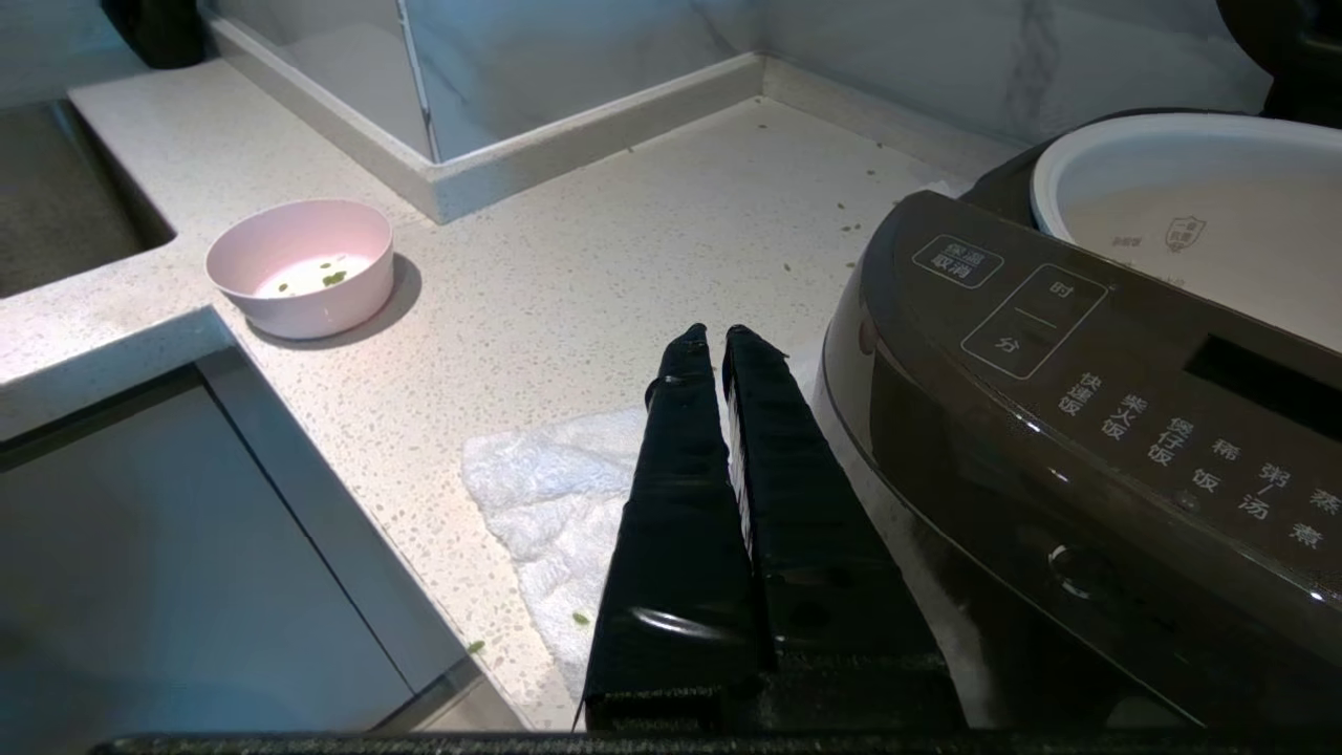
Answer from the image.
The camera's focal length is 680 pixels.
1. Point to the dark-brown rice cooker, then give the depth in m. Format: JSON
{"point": [1101, 419], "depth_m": 0.15}
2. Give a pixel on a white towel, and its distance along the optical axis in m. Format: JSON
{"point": [545, 493], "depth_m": 0.35}
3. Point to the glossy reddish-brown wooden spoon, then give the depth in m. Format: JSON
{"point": null, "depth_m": null}
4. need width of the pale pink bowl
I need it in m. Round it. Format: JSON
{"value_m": 0.11}
